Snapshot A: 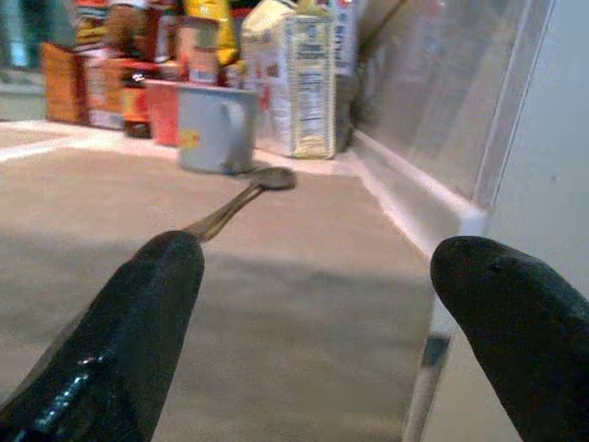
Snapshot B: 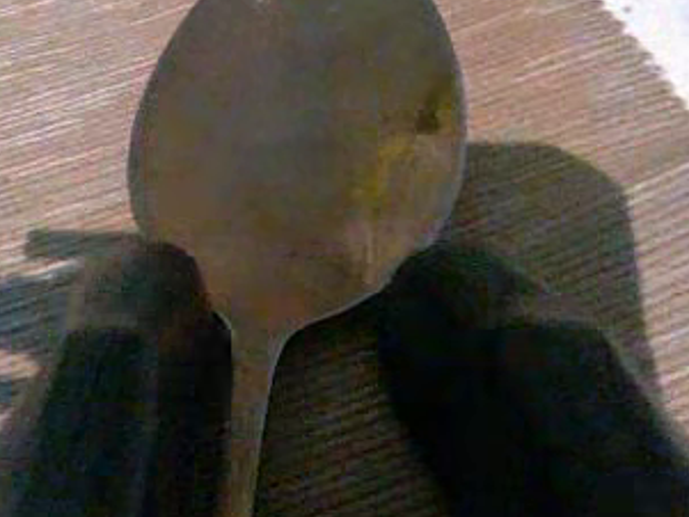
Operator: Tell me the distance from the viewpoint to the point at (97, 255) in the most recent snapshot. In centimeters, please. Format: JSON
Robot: {"estimate_cm": 11.0}
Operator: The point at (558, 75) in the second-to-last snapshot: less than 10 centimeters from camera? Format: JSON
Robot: {"estimate": false}
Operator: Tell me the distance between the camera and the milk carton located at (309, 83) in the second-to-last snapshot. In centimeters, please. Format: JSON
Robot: {"estimate_cm": 48.6}
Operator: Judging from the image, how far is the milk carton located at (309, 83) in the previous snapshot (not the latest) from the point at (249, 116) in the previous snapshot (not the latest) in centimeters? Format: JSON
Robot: {"estimate_cm": 15.5}
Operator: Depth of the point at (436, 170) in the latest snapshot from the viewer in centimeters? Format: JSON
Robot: {"estimate_cm": 12.2}
